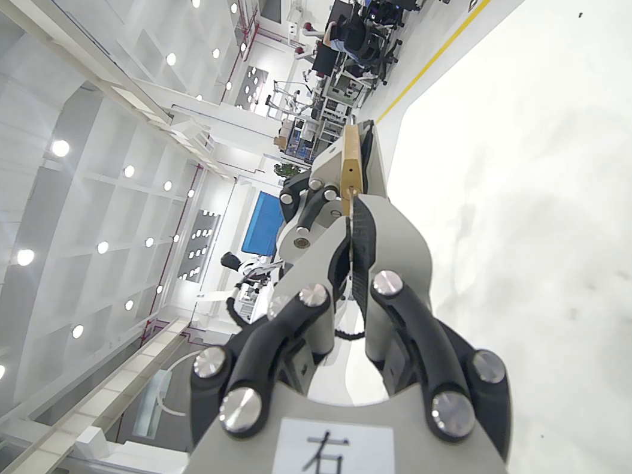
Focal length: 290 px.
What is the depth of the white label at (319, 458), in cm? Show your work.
Real size: about 2.2 cm
Edges: (275, 454), (394, 465)
Size in pixels = sqrt((394 - 275)^2 + (465 - 454)^2) = 120 px
Depth = focal length * real size / size in pixels = 290 * 2.2 / 120 = 5.3 cm
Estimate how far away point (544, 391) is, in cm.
18.6
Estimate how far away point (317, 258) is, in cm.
10.3
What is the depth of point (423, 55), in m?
2.920
